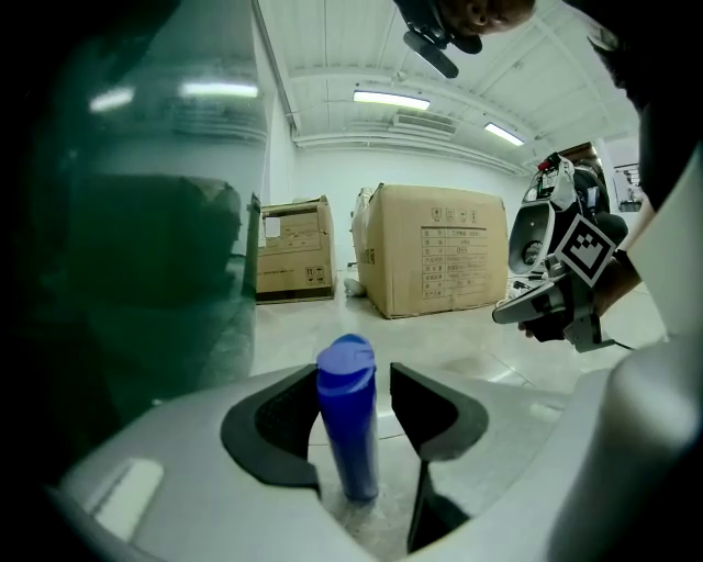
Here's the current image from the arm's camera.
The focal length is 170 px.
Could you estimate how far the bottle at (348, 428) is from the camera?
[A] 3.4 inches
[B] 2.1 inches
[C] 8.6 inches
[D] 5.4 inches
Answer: A
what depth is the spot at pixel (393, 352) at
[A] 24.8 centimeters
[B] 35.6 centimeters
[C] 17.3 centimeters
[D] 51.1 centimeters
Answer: B
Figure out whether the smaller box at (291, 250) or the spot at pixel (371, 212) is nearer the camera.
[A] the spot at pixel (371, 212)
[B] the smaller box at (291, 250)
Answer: A
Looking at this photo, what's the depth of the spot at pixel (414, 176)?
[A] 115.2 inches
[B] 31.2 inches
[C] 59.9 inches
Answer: A
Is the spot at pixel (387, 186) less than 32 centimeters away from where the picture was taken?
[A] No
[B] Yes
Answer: A
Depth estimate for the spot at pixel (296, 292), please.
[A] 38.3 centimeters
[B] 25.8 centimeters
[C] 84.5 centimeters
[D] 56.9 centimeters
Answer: C
